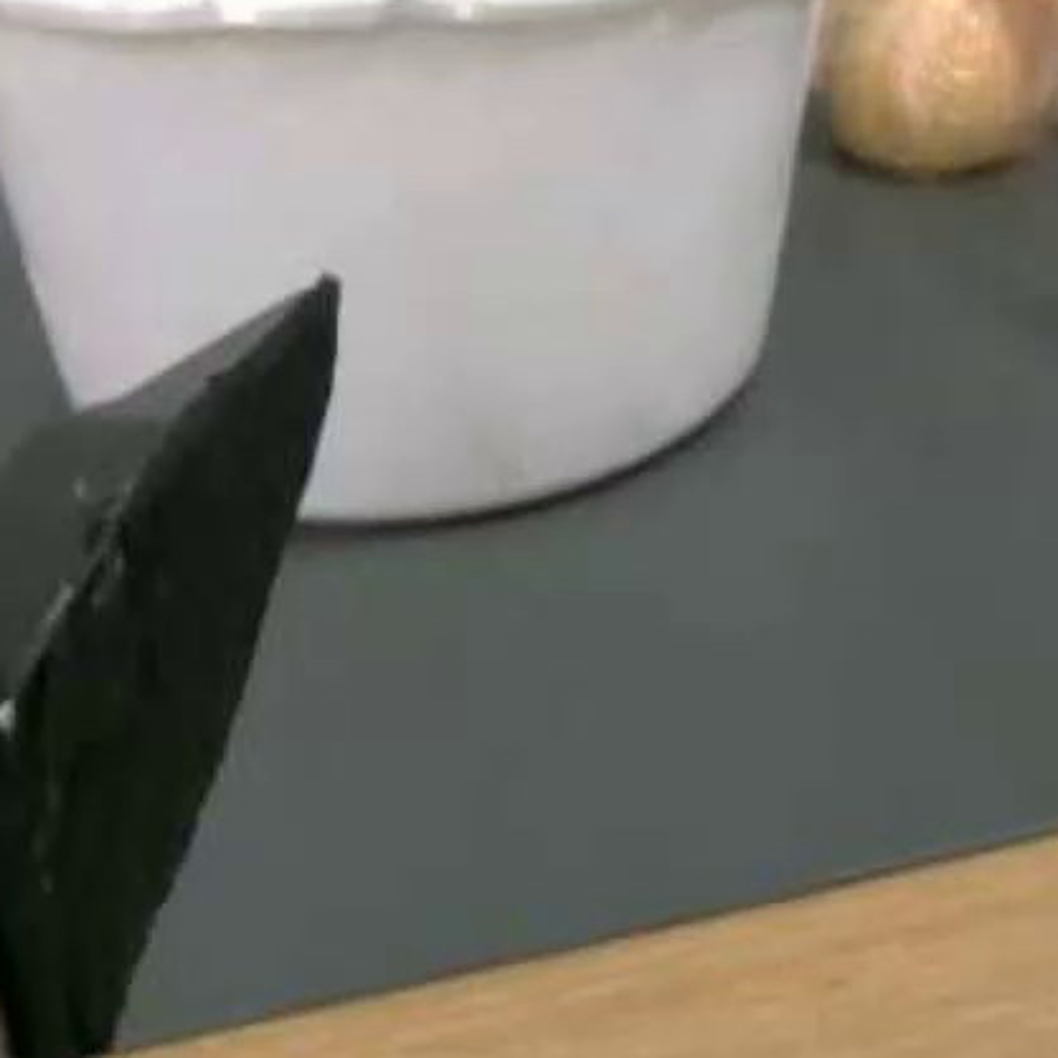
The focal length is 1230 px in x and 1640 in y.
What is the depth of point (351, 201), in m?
0.234
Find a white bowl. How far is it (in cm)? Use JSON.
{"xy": [478, 79], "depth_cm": 23.0}
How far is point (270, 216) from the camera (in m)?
0.235
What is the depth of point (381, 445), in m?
0.259
